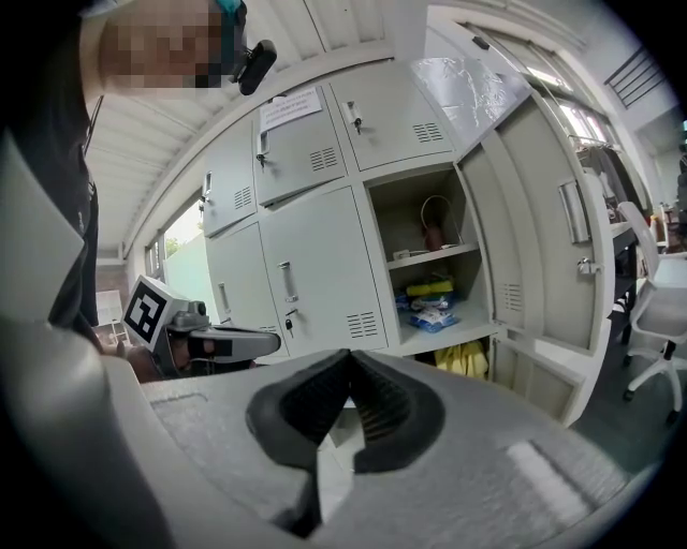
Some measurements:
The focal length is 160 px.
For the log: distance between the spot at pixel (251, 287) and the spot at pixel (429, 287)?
~635 millimetres
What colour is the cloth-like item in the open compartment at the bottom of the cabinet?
Yellow
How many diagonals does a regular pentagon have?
Five
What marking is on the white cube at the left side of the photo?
A black-and-white square marker pattern
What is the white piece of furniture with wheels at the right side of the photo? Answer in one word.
Chair
